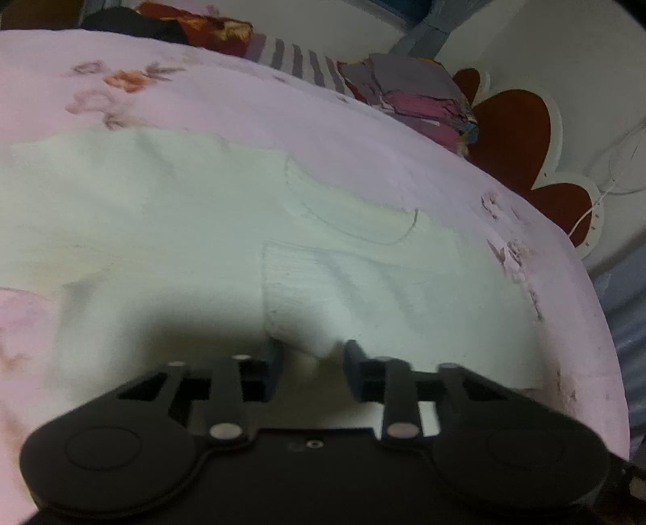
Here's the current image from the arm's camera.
Point to a pink floral bedsheet. (Use "not visible" if it's out of view.)
Answer: (250, 101)
Estimate how far pixel (393, 253) lies from pixel (357, 304) in the physical scene. Answer in a sentence.
Answer: It comes to 7.6 centimetres.
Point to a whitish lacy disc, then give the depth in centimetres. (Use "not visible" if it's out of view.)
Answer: not visible
Depth to the red-and-white heart headboard, please. Answer in a sentence. (Use "not visible" if it's out of view.)
Answer: It's about 114.3 centimetres away.
please estimate depth for the striped cloth
Answer in a sentence. (Use "not visible" if it's out of view.)
Answer: I'd estimate 125.2 centimetres.
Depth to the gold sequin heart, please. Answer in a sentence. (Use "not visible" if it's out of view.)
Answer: not visible
